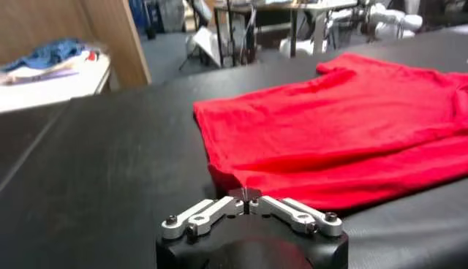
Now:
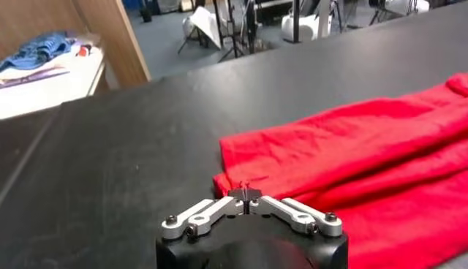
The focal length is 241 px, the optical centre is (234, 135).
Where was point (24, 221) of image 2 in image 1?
[36, 188]
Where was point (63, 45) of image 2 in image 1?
[74, 49]
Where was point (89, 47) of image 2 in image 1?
[98, 53]
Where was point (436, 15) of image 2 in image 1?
[414, 40]
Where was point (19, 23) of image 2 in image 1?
[33, 30]
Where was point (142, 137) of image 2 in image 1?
[145, 126]
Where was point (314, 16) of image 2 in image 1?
[309, 41]
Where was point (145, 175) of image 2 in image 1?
[147, 156]
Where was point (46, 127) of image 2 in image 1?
[56, 117]
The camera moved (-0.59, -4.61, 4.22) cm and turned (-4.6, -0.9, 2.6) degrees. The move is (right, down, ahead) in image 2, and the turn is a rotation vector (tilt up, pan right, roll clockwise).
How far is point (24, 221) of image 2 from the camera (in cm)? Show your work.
Match in image 1: (36, 188)
Lens distortion: small
Without the rotation = (36, 188) rotated by (4.6, 0.9, -2.6) degrees = (47, 176)
Parallax in y = 176 − 221 = -45 px
Pixels from centre = 176 − 135 = 41 px
Depth = (focal length × move down − pixels from centre × move ahead) / parallax = (241 × (-4.61) − 41 × 4.22) / (-45) = (-1111.01 − 173.02) / (-45) = -1284.03 / (-45) = 28.5 cm
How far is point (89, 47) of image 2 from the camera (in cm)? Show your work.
Match in image 1: (98, 53)
Lens distortion: small
Without the rotation = (98, 53) rotated by (4.6, 0.9, -2.6) degrees = (95, 38)
Parallax in y = 38 − 47 = -9 px, too small to triangulate
Depth by eye ≈ 85.5 cm
